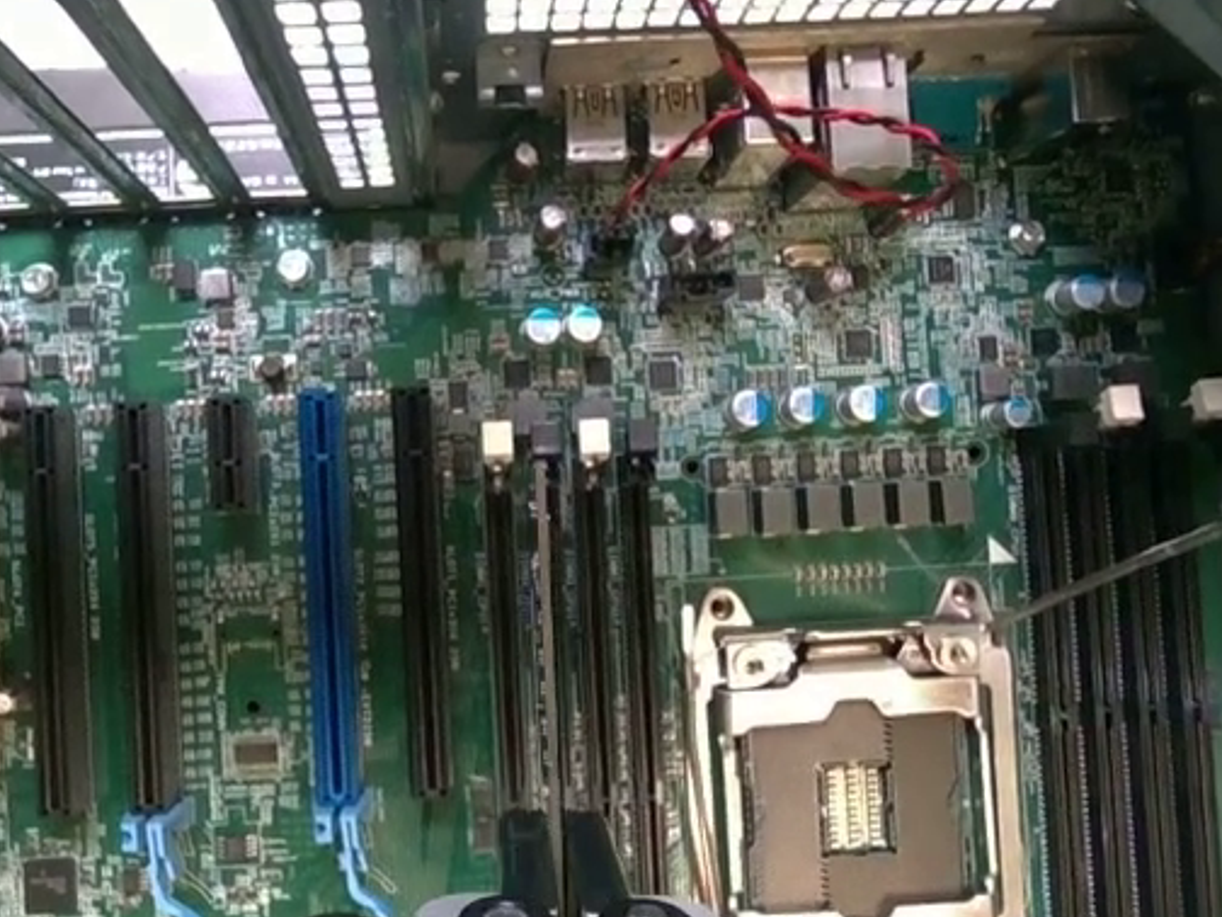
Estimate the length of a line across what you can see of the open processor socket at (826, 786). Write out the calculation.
Actual size ~ 7.6 cm
Endpoints: (689, 791), (1016, 781)
Size in pixels = sqrt((1016 - 689)**2 + (791 - 781)**2) = 327 px
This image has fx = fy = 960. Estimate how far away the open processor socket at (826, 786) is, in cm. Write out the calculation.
Depth = focal length * actual size / size in pixels = 960 * 7.6 / 327 = 22.3 cm
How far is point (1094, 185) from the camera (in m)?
0.222
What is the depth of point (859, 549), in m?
0.218
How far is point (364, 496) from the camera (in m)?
0.216
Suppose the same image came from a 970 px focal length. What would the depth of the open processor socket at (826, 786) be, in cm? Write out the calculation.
Depth = focal length * actual size / size in pixels = 970 * 7.6 / 327 = 22.5 cm
